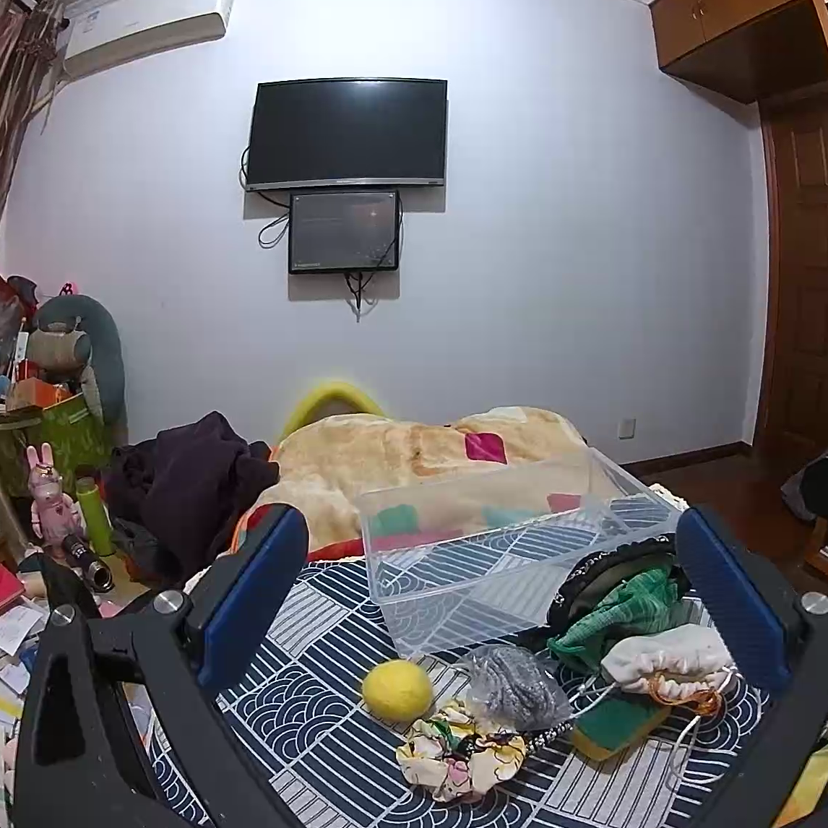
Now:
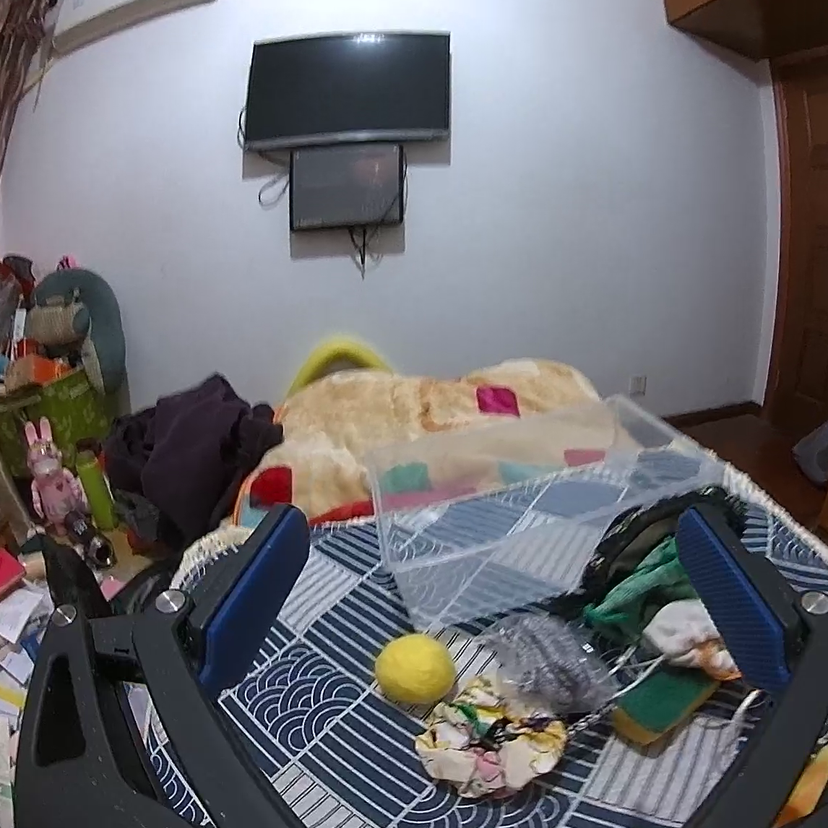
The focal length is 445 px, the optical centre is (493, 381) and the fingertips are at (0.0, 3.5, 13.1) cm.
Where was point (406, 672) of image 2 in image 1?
[389, 692]
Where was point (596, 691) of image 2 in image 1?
[554, 711]
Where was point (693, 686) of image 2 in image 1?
[644, 710]
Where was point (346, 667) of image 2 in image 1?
[336, 688]
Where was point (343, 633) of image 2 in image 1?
[334, 658]
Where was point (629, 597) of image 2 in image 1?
[588, 632]
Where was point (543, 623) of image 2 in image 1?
[511, 652]
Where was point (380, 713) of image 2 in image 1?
[365, 728]
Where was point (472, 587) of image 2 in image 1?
[451, 621]
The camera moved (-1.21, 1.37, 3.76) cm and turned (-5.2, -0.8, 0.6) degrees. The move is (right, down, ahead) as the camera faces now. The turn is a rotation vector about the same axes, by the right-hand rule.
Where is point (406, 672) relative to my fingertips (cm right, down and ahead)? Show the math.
In image 1: (389, 692)
Lens distortion: too large to triangulate
Depth ~ 20.8 cm
Right of the camera ~ -4.9 cm
Down from the camera ~ 16.4 cm
Offset = (right, down, depth) - fingertips = (-4.9, 16.4, 20.8) - (0.0, 3.5, 13.1) = (-4.9, 12.9, 7.7) cm
Between the fingers? no
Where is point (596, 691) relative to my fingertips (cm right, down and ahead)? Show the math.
In image 1: (554, 711)
Lens distortion: too large to triangulate
Depth ~ 18.0 cm
Right of the camera ~ 5.2 cm
Down from the camera ~ 15.6 cm
Offset = (right, down, depth) - fingertips = (5.2, 15.6, 18.0) - (0.0, 3.5, 13.1) = (5.2, 12.1, 4.9) cm
Between the fingers? no
